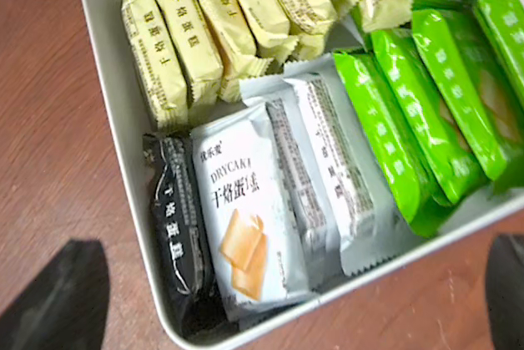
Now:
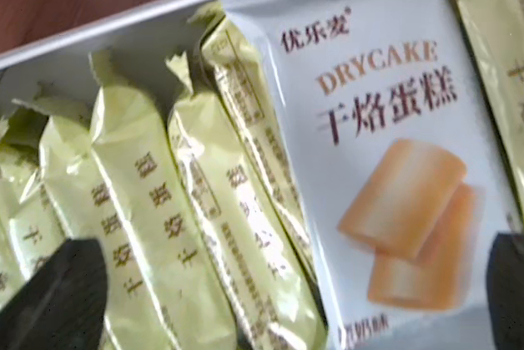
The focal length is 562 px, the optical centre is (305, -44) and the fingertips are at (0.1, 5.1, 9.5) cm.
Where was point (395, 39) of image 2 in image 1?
out of view
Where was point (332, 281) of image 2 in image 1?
out of view
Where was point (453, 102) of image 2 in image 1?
out of view
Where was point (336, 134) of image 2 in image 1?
out of view
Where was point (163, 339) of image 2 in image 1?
[248, 34]
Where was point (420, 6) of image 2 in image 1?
out of view
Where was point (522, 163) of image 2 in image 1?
out of view
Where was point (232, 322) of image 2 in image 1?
[285, 14]
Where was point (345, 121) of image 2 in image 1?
out of view
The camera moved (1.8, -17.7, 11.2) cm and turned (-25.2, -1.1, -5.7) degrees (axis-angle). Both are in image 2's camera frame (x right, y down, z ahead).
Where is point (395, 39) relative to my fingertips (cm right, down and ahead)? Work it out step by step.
Match in image 1: out of view, so can't triangulate
Depth ≈ 12.4 cm
Right of the camera = (x - centre x) · depth / focal length = (395 - 305) · 12.4 / 562 = 2.0 cm
Down from the camera = (y - centre y) · depth / focal length = (39 - (-44)) · 12.4 / 562 = 1.8 cm
From the fingertips = (right, down, depth) - fingertips = (2.0, 1.8, 12.4) - (0.1, 5.1, 9.5) = (1.9, -3.3, 2.9) cm
Between the fingers? no
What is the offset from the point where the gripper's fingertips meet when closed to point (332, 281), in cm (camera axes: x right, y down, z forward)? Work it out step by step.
Match in image 1: out of view, so can't triangulate
Depth ≈ 12.1 cm
Right of the camera ≈ 0.6 cm
Down from the camera ≈ 6.5 cm
From the fingertips = (right, down, depth) - fingertips = (0.6, 6.5, 12.1) - (0.1, 5.1, 9.5) = (0.5, 1.4, 2.6) cm
Between the fingers? no
